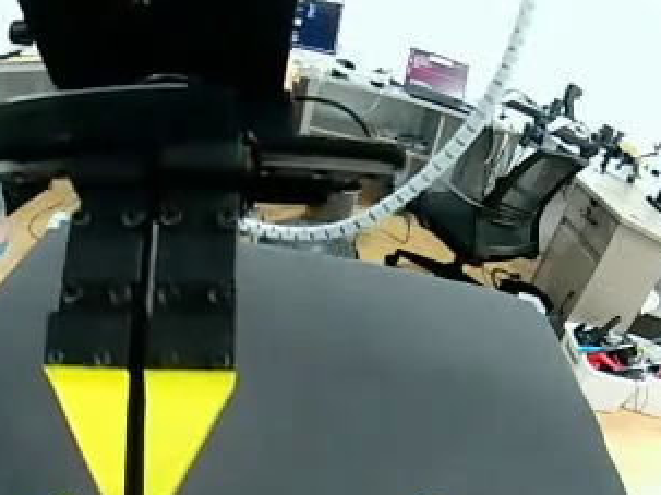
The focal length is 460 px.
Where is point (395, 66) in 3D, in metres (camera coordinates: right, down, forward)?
(0.444, -1.151, 2.743)

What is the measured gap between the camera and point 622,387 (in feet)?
5.187

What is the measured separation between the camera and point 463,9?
2.560 m

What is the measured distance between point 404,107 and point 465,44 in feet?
2.147

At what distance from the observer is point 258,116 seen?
0.129 metres

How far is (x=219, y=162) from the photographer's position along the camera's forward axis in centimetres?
11.4

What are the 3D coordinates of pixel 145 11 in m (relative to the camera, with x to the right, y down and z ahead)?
(-0.040, -0.059, 0.093)

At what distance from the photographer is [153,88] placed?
0.115m

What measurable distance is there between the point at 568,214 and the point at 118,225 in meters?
2.106

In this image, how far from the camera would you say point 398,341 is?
0.475 metres

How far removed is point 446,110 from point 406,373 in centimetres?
211.8

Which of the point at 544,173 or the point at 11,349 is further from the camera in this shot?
the point at 544,173

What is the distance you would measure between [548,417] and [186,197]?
459 mm

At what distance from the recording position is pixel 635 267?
5.399ft

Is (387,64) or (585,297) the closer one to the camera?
(585,297)

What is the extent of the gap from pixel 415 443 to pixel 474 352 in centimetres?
16.7

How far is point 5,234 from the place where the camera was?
162.0cm

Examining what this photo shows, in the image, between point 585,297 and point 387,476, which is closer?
point 387,476

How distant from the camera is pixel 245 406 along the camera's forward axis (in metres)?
0.353

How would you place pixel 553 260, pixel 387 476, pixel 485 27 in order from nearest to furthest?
pixel 387 476 < pixel 553 260 < pixel 485 27

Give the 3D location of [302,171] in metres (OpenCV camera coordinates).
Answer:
(-0.008, -0.023, 0.135)

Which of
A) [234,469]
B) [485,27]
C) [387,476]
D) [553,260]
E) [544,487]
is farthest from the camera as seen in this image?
[485,27]

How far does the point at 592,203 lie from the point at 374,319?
65.35 inches
